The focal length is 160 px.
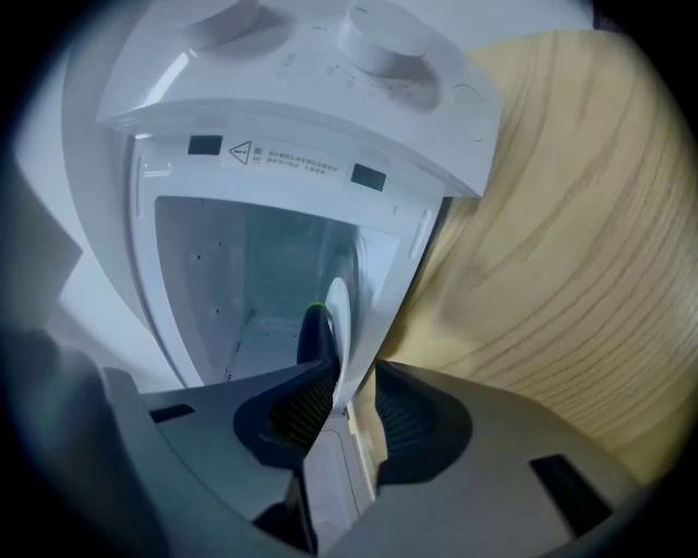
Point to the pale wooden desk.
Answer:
[545, 218]

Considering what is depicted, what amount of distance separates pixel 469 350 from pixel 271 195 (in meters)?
0.171

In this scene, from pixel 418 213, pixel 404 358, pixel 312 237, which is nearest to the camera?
pixel 418 213

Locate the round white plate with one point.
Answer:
(339,310)

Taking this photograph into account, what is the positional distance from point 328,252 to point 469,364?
0.303 meters

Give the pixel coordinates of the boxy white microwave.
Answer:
(293, 120)

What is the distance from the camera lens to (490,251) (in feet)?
0.311

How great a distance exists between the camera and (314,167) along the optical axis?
0.281 feet

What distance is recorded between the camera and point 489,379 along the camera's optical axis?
83 mm

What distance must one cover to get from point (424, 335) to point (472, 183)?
0.131 m

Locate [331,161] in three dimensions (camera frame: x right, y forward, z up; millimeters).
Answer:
(-13, 86, 70)

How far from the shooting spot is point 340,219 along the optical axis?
0.345 feet

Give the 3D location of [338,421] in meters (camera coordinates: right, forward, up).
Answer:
(-0.022, 0.221, -0.237)

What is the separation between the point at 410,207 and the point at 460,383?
115 millimetres

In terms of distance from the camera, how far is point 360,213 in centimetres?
10.6

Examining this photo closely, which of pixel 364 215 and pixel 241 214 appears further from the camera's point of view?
pixel 241 214

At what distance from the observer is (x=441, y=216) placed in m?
0.136

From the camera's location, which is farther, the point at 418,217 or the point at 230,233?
the point at 230,233

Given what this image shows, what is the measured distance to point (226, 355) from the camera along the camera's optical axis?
0.232 meters

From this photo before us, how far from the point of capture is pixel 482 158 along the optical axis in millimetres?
74
